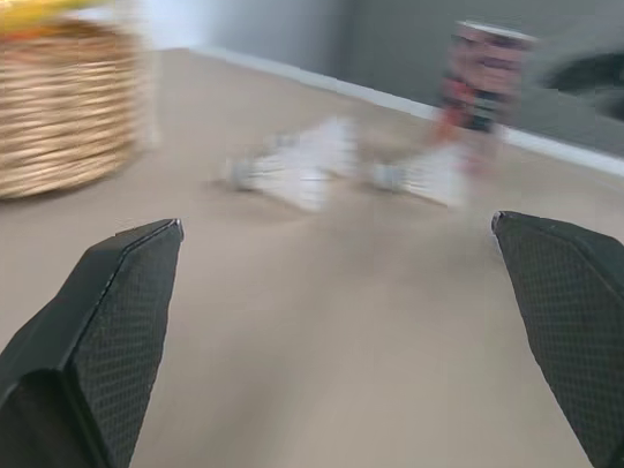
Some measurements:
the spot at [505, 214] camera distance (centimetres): 10.1
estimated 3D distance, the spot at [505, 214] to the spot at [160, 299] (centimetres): 7.5
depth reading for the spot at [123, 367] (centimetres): 6.8
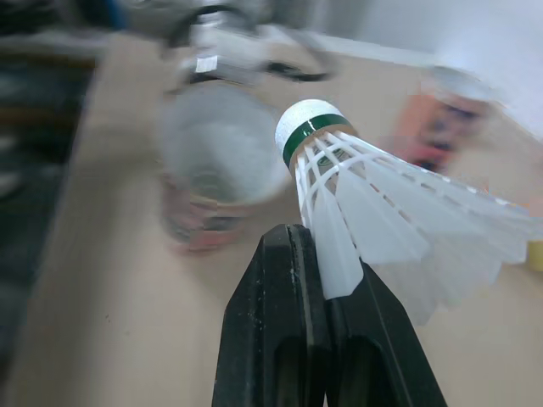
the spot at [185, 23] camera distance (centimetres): 24.8
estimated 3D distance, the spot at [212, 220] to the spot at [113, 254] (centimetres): 8.8
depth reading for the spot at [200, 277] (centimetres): 24.6
